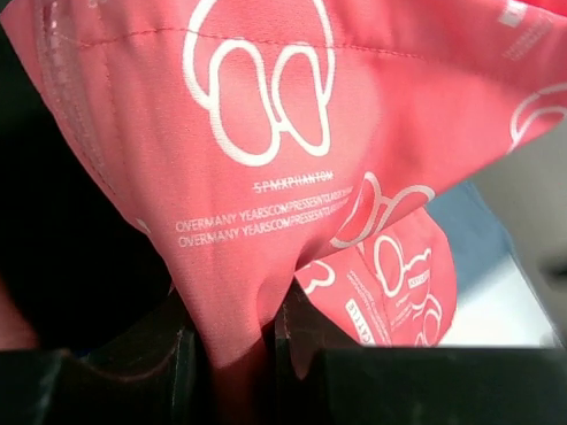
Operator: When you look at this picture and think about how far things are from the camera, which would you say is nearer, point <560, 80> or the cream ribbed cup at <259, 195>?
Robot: No cream ribbed cup in view.
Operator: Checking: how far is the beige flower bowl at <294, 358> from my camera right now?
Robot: Not in the image.
